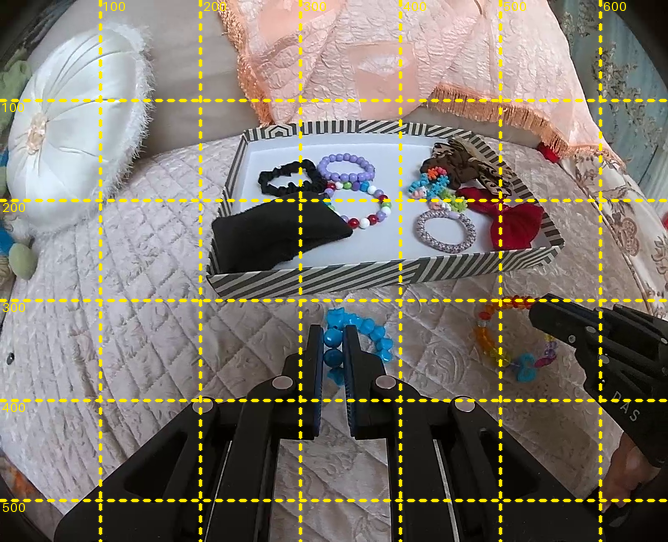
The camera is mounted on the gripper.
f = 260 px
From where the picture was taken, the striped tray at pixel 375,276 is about 0.18 m away.
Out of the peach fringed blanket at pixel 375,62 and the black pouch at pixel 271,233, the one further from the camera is the peach fringed blanket.
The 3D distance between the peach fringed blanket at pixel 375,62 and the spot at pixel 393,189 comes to 0.23 m.
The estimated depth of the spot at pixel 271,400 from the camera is 0.07 m.
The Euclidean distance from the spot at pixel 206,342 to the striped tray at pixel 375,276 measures 0.13 m.
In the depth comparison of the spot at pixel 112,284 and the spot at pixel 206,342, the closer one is the spot at pixel 206,342.
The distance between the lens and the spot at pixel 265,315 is 0.18 m.
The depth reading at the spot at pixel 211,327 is 0.18 m.
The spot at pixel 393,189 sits 0.26 m from the camera.
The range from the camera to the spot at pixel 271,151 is 0.31 m.
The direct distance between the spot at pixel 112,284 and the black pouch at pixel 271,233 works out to 0.19 m.
